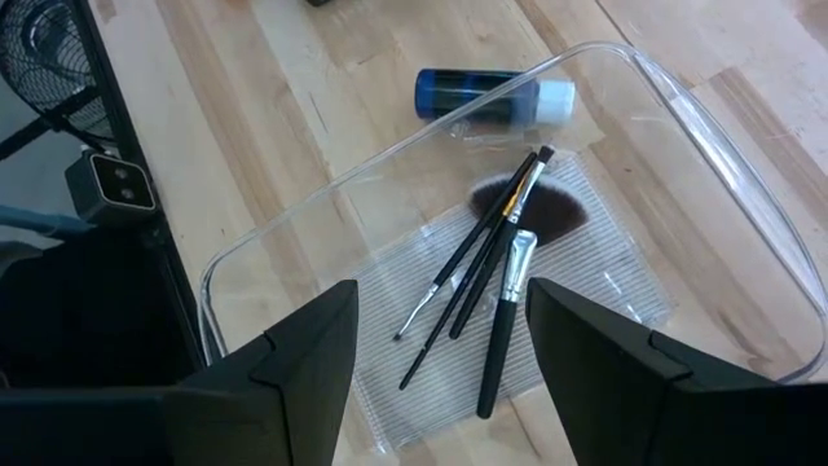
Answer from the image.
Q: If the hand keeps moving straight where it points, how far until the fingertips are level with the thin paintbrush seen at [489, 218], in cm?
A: 16.1 cm
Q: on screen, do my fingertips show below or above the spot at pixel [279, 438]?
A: above
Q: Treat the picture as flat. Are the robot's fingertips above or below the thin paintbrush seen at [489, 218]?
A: below
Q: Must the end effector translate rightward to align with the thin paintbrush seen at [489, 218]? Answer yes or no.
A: yes
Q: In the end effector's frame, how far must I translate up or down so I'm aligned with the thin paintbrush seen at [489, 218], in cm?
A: 3.1 cm down
